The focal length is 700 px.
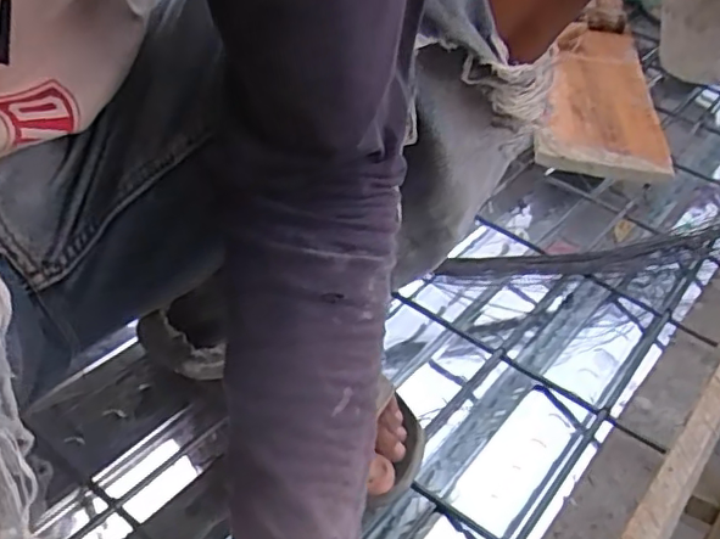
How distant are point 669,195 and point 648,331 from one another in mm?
355

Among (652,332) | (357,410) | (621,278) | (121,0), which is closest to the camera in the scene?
(357,410)

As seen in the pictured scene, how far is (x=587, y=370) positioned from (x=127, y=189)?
17.59 inches

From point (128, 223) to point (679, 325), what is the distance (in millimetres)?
555

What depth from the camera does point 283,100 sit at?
0.296m

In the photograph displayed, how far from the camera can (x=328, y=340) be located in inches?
12.92

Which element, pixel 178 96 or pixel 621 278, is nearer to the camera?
pixel 178 96

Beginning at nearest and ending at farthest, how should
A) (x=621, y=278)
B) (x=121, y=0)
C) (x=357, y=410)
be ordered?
1. (x=357, y=410)
2. (x=121, y=0)
3. (x=621, y=278)

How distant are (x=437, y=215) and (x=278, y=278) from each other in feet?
0.570

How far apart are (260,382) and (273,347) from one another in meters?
0.018

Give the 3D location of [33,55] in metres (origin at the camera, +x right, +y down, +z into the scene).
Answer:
(-0.149, -0.098, 0.337)

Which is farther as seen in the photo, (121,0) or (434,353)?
(434,353)

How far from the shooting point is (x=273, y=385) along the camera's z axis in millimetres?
325

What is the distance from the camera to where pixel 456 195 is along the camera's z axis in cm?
46.1

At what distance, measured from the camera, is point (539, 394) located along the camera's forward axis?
63.0cm

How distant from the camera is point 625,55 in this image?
1.104m

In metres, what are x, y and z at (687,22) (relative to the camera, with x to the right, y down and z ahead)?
(0.483, -0.364, 1.021)

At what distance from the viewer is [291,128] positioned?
30.3 cm

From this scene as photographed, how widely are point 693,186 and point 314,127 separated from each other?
813mm

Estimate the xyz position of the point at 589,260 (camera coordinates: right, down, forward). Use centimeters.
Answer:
(24.3, -0.9, 73.0)

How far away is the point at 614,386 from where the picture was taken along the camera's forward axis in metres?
0.644

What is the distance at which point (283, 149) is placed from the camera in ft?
1.016

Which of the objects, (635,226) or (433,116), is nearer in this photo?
(433,116)
